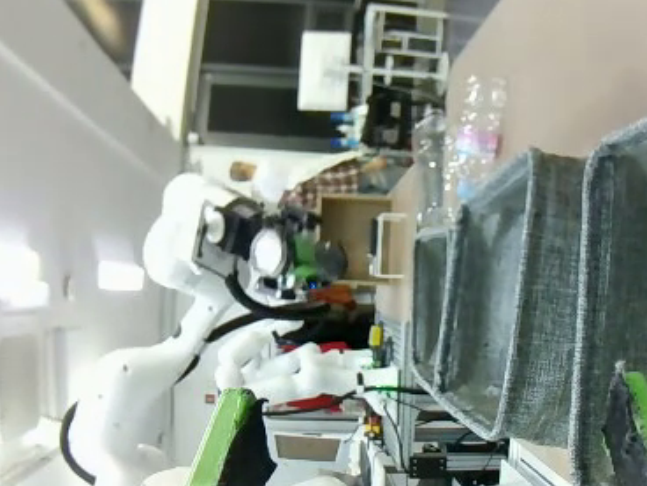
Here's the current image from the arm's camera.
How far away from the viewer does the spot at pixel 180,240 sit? 0.86 metres.
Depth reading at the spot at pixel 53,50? 3.23 metres.
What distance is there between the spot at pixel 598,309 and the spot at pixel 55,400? 3.50 metres.
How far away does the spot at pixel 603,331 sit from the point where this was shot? 0.36 metres.
